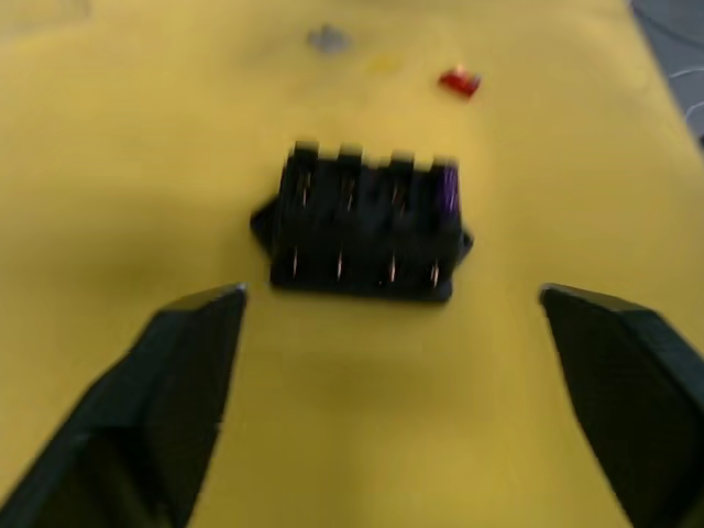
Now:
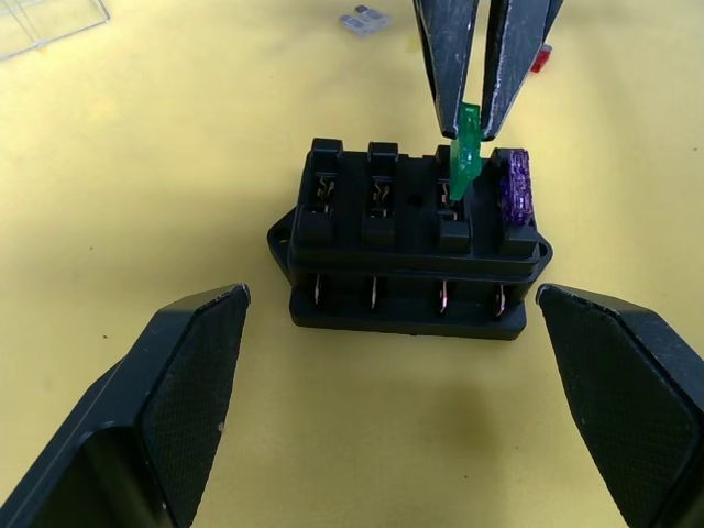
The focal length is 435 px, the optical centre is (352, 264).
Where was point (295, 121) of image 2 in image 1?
[269, 124]
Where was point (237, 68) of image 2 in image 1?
[215, 73]
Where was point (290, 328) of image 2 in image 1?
[269, 294]
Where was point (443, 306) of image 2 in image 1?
[392, 278]
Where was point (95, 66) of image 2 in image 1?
[79, 58]
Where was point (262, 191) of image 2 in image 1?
[241, 182]
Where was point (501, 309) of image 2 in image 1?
[435, 282]
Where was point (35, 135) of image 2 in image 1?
[24, 119]
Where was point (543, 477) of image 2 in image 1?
[462, 405]
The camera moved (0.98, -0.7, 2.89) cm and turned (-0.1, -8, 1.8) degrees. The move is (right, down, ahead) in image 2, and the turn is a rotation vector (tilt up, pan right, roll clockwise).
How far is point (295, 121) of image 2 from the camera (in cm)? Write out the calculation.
Same point in image 1: (269, 124)
Lens distortion: small
With the camera's turn undone = (269, 124) rotated by (0.1, 8, -1.8) degrees = (326, 127)
Shift in x = 326 - 295 = 31 px
Pixels from centre = 326 - 352 = -26 px
Depth = (focal length × move right - pixels from centre × move ahead) / shift = (435 × 0.98 - (-26) × 2.89) / 31 = (426.3 - (-75.14)) / 31 = 501.44 / 31 = 16.2 cm
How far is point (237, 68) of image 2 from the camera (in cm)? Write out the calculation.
Same point in image 1: (215, 73)
Lens distortion: small
With the camera's turn undone = (215, 73) rotated by (0.1, 8, -1.8) degrees = (274, 82)
Shift in x = 274 - 237 = 37 px
Pixels from centre = 274 - 352 = -78 px
Depth = (focal length × move right - pixels from centre × move ahead) / shift = (435 × 0.98 - (-78) × 2.89) / 37 = (426.3 - (-225.42)) / 37 = 651.72 / 37 = 17.6 cm
